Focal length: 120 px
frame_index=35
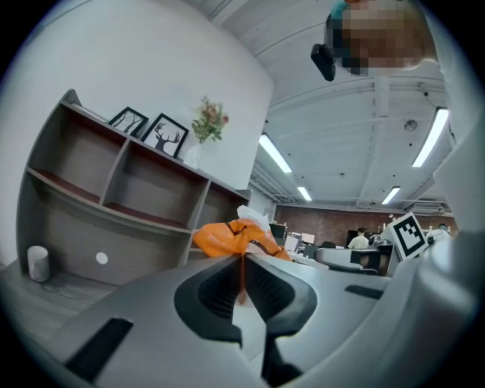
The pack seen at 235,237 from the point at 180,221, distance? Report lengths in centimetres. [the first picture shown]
48 centimetres.
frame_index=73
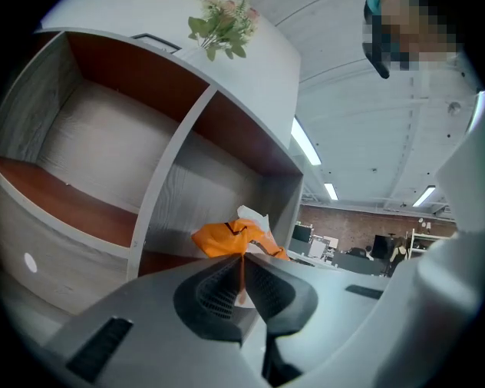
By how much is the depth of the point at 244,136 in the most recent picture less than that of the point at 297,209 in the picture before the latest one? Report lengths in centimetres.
529 centimetres.
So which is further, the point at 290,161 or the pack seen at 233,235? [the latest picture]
The point at 290,161.
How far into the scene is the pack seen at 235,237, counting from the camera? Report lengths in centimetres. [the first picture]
12 centimetres.
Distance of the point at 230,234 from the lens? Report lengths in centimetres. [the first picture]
12 centimetres.
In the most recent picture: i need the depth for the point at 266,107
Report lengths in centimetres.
37 centimetres.
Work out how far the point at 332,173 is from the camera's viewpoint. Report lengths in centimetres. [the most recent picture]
281 centimetres.
